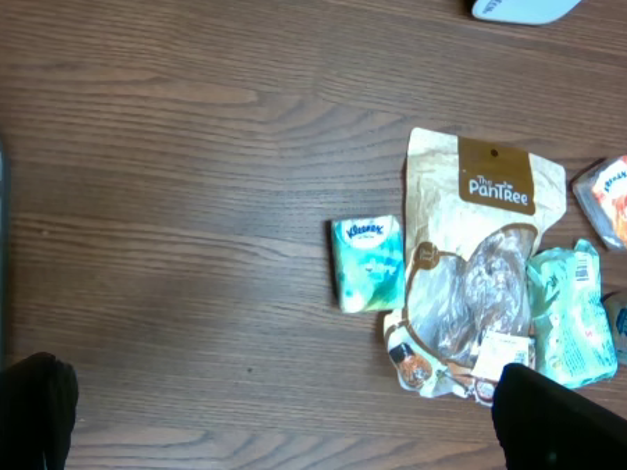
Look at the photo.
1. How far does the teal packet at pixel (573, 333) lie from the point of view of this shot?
39.1 centimeters
